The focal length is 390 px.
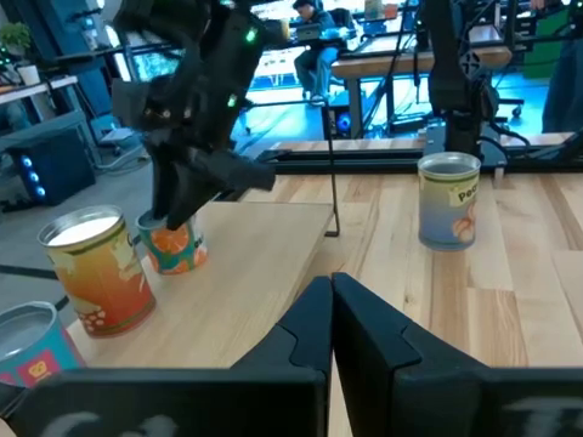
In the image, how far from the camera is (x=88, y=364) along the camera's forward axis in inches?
12.97

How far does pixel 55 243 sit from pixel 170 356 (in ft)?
0.436

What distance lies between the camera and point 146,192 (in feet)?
9.720

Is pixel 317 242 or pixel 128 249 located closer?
pixel 128 249

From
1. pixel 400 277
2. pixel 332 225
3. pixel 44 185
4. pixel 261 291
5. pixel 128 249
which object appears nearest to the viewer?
pixel 128 249

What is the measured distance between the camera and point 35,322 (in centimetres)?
30.8

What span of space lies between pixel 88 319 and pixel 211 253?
5.93 inches

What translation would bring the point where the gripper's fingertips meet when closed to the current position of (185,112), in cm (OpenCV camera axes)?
(-9.9, -10.8, 21.8)

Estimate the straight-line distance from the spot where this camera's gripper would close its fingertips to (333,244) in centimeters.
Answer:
40.9

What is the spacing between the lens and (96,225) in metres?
0.340

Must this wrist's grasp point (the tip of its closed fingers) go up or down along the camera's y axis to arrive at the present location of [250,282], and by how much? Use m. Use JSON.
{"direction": "down", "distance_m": 0.045}

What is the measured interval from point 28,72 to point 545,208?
380.0cm

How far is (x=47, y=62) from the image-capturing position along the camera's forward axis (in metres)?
3.472

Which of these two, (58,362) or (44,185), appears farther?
(44,185)

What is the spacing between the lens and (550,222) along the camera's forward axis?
0.490m

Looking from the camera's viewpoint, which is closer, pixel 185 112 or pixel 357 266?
pixel 185 112

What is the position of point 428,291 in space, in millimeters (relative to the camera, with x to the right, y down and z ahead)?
(144, 77, 413)

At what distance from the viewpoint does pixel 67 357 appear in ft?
0.996

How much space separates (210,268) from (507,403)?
0.413 m

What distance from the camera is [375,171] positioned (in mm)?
695

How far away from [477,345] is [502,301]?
68 mm

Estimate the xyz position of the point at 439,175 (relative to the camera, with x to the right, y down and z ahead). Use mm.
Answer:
(161, -47, 428)

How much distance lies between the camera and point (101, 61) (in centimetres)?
389.1

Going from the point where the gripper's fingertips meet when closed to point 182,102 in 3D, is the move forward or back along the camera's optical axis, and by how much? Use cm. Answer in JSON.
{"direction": "forward", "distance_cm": 21.6}

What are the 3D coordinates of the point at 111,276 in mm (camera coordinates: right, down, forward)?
(-154, 49, 335)

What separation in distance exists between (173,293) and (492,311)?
317mm

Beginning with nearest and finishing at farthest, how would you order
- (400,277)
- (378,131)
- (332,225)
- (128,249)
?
(128,249) < (400,277) < (332,225) < (378,131)
